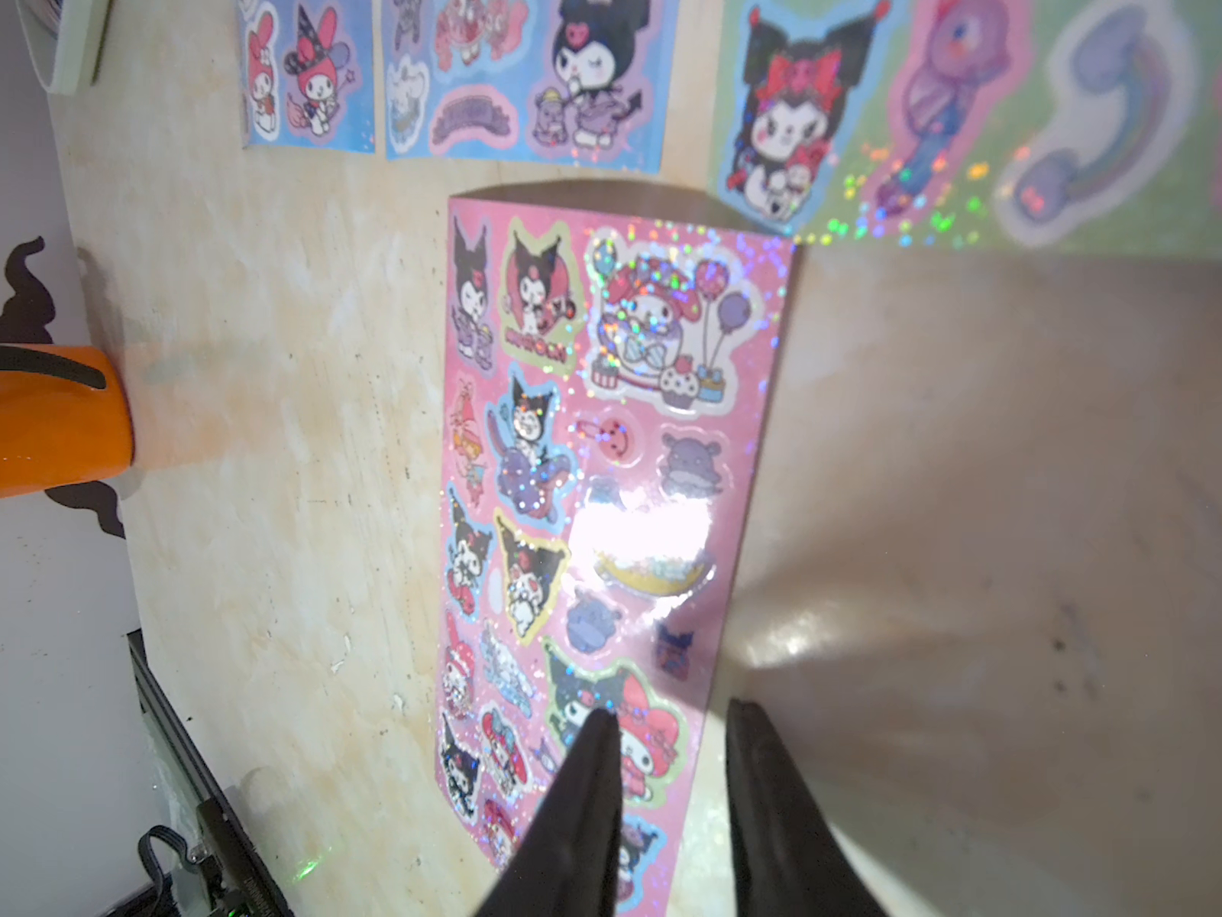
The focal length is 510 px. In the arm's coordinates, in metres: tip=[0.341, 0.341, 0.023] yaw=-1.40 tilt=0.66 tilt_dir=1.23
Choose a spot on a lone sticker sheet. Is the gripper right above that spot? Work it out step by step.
Lone sticker sheet: at (594, 476)
Where the gripper would land: (701, 709)
Offset right in the picture ~ -0.024 m
Offset up in the picture ~ 0.042 m
Picture right, in the arm's axes = (cos(yaw), sin(yaw)) = (cos(-1.40), sin(-1.40)) = (0.170, -0.985)
Picture up, in the arm's axes = (-sin(yaw), cos(yaw)) = (0.985, 0.170)
Move = offset right * picture right + offset up * picture up = -0.024 * (0.170, -0.985) + 0.042 * (0.985, 0.170) = (0.037, 0.031) m
New position = tip + move = (0.341, 0.341) + (0.037, 0.031) = (0.378, 0.372) m
Length of the move = sqrt(0.037**2 + 0.031**2) = 0.048 m
Lined up (within 0.02 m)? 0.048 >= 0.02, so no
